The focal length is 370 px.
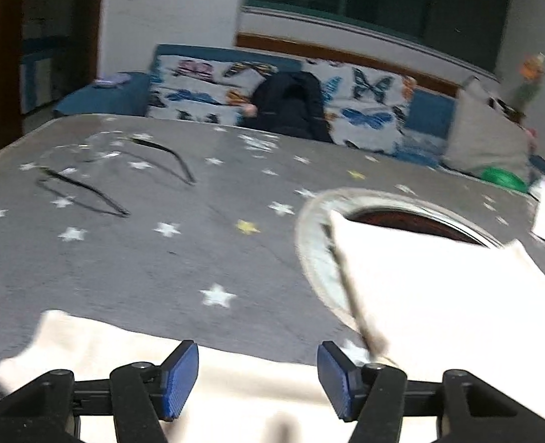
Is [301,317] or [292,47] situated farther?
[292,47]

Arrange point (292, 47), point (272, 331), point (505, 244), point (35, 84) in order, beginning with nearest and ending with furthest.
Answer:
point (272, 331) < point (505, 244) < point (292, 47) < point (35, 84)

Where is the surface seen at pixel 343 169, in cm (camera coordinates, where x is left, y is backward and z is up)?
(-10.8, -56.0, 8.1)

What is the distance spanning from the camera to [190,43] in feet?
6.197

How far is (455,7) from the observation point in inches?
91.72

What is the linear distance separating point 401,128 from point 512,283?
161.4cm

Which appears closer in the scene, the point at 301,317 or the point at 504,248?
the point at 301,317

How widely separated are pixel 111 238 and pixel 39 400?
25.4 cm

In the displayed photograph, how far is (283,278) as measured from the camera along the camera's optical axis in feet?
0.988

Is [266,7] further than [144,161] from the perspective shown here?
Yes

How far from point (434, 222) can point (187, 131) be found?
0.404 m

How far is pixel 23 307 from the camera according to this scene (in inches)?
8.63

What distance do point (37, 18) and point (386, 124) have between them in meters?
3.442

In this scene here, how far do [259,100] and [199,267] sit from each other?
132.1 cm

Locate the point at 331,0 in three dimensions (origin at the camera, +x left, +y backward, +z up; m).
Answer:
(-0.441, -2.358, 1.622)

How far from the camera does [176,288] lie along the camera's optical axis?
269 mm

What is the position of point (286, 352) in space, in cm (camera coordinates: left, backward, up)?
(-1.0, -23.4, -8.5)

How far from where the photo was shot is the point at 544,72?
1945 mm

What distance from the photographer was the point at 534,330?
0.289 meters

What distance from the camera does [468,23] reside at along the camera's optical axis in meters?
2.381

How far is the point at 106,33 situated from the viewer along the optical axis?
1.809 metres

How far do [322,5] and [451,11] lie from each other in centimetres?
103.8

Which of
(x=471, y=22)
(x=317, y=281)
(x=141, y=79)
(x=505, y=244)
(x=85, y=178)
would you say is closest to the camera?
(x=317, y=281)
